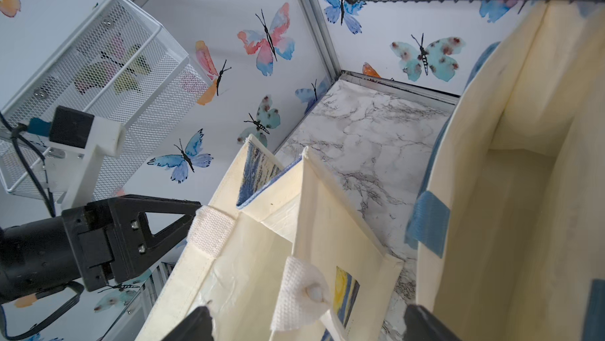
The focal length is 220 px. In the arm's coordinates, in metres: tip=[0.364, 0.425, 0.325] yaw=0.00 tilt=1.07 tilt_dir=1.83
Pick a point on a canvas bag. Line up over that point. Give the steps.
Canvas bag: at (280, 224)
Spot straight below the gripper: (390, 335)
Gap right in the picture: about -0.057 m
Gap up in the picture: about 0.080 m
Picture right, in the arm's axes = (cos(yaw), sin(yaw)) = (cos(0.00), sin(0.00)) = (1.000, 0.000)
Picture up, in the arm's axes = (-sin(yaw), cos(yaw)) = (0.000, 1.000)
Move = gap right * picture right + gap up * picture up = -0.057 * (1.000, 0.000) + 0.080 * (0.000, 1.000) = (-0.057, 0.080) m
New position = tip + move = (0.364, 0.425) + (-0.057, 0.080) = (0.307, 0.505) m
Length of the move = sqrt((-0.057)^2 + 0.080^2) = 0.098 m
Already lined up (within 0.02 m)? 0.098 >= 0.02, so no
